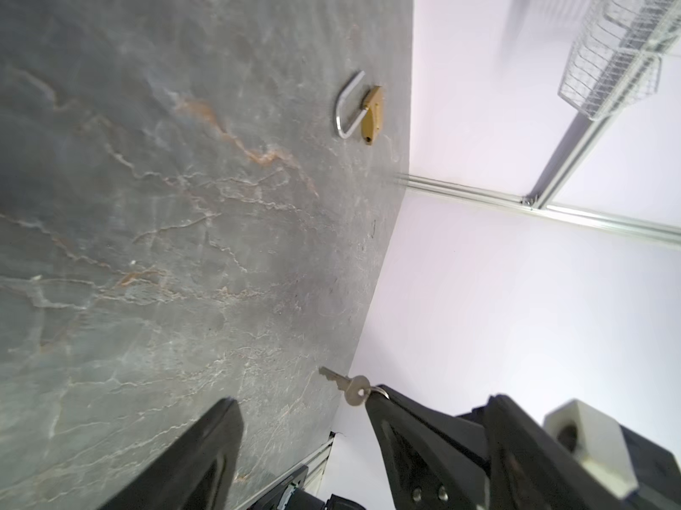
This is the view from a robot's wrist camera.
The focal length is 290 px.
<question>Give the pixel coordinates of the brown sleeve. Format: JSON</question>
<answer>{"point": null}</answer>
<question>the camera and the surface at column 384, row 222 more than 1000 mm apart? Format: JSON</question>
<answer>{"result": false}</answer>
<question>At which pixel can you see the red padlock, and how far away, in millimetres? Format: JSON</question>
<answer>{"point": null, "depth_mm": null}</answer>
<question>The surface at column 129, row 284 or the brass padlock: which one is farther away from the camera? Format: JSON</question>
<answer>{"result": "brass padlock"}</answer>
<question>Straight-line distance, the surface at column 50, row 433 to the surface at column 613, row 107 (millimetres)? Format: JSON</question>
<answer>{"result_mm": 798}</answer>
